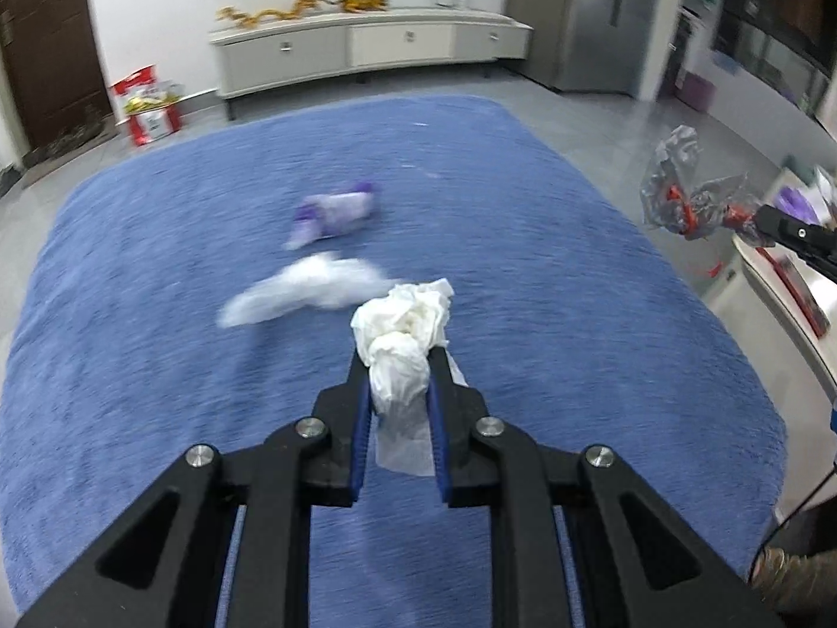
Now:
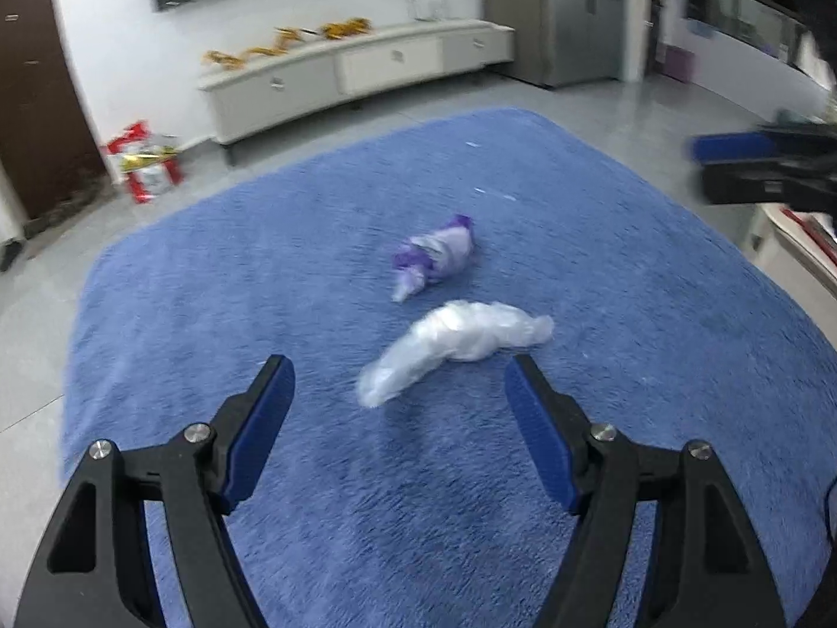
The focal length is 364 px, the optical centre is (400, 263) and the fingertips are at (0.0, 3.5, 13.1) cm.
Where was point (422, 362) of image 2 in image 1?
[283, 302]
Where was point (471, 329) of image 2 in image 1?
[329, 280]
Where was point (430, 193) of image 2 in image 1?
[360, 161]
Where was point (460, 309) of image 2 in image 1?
[322, 260]
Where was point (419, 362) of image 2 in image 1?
[279, 301]
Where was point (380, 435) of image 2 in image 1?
[239, 356]
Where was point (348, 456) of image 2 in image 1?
[210, 369]
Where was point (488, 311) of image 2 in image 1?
[349, 265]
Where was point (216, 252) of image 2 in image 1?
[169, 191]
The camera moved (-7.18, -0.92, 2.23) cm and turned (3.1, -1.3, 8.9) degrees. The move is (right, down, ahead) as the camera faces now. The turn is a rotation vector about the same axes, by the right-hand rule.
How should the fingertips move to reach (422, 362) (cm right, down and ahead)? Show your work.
Same point in image 1: (283, 302)
Lens distortion: small
Without the rotation = (283, 302) rotated by (-3.1, 1.3, -8.9) degrees = (300, 339)
Parallax in x = 300 − 422 = -122 px
Pixels from centre = 300 − 400 = -100 px
Depth = (focal length × move right − pixels from centre × move ahead) / parallax = (364 × (-7.18) − (-100) × 2.23) / (-122) = (-2613.52 − (-223)) / (-122) = -2390.52 / (-122) = 19.6 cm
Right of the camera ≈ 1.2 cm
Down from the camera ≈ 5.5 cm
Offset = (right, down, depth) − fingertips = (1.2, 5.5, 19.6) − (0.0, 3.5, 13.1) = (1.2, 2.0, 6.5) cm
Between the fingers? no
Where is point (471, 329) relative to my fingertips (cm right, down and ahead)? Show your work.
Same point in image 1: (329, 280)
Lens distortion: small
Without the rotation = (329, 280) rotated by (-3.1, 1.3, -8.9) degrees = (342, 310)
Parallax in x = 342 − 471 = -129 px
Pixels from centre = 342 − 400 = -58 px
Depth = (focal length × move right − pixels from centre × move ahead) / parallax = (364 × (-7.18) − (-58) × 2.23) / (-129) = (-2613.52 − (-129.34)) / (-129) = -2484.18 / (-129) = 19.3 cm
Right of the camera = (x − centre x) × depth / focal length = (471 − 400) × 19.3 / 364 = 3.8 cm
Down from the camera = (y − centre y) × depth / focal length = (329 − 263) × 19.3 / 364 = 3.5 cm
Offset = (right, down, depth) − fingertips = (3.8, 3.5, 19.3) − (0.0, 3.5, 13.1) = (3.8, 0.0, 6.2) cm
Between the fingers? no
